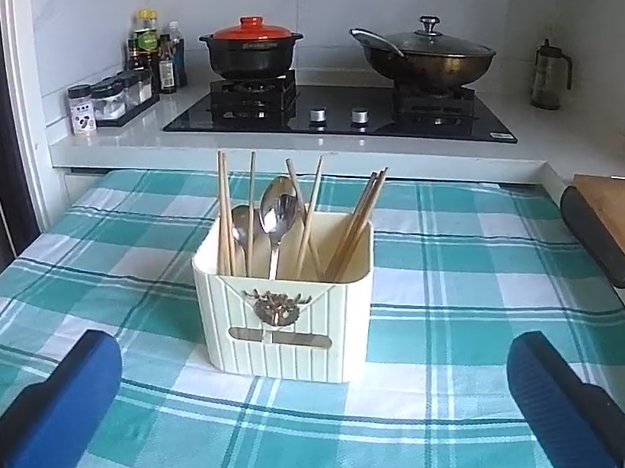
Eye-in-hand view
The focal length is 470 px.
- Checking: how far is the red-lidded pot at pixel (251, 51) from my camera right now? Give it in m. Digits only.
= 1.021
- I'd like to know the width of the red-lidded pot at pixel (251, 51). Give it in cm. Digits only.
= 20.2
